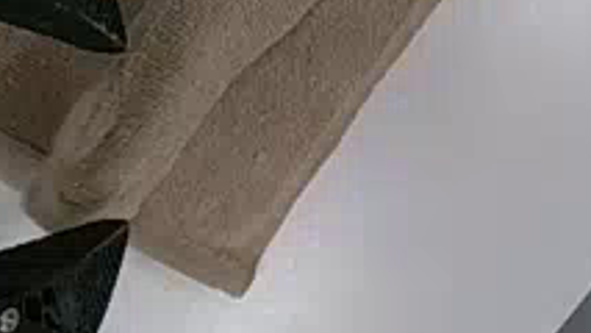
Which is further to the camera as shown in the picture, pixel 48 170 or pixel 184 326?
pixel 184 326

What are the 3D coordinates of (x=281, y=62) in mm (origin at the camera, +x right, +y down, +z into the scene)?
(-5, -44, 252)

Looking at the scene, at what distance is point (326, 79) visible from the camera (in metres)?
0.259

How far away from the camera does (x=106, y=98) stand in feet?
0.731

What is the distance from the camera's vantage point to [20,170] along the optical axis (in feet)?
0.763

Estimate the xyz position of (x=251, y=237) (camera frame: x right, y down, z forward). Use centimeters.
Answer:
(-1.9, 3.1, 27.0)

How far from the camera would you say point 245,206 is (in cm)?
26.5

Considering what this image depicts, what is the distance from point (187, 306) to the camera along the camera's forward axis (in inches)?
10.97

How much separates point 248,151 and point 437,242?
0.403ft

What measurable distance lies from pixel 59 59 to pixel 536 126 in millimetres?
237

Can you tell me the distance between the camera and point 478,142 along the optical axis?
12.12 inches

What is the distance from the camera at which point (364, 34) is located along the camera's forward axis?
25.8 cm

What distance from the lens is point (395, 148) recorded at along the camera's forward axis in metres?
0.291

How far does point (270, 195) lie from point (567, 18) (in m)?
0.181

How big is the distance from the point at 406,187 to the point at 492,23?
0.091 metres

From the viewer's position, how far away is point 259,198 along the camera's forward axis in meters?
0.265

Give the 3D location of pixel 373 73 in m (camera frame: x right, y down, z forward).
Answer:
(0.035, -0.042, 0.266)

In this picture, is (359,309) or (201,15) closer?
(201,15)

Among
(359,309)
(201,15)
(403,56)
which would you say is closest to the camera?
(201,15)

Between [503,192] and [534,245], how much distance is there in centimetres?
4.7

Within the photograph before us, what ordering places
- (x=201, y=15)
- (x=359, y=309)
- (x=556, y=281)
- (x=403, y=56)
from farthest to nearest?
(x=556, y=281) → (x=359, y=309) → (x=403, y=56) → (x=201, y=15)

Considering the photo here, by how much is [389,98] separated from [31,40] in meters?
0.152

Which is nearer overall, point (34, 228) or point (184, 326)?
point (34, 228)
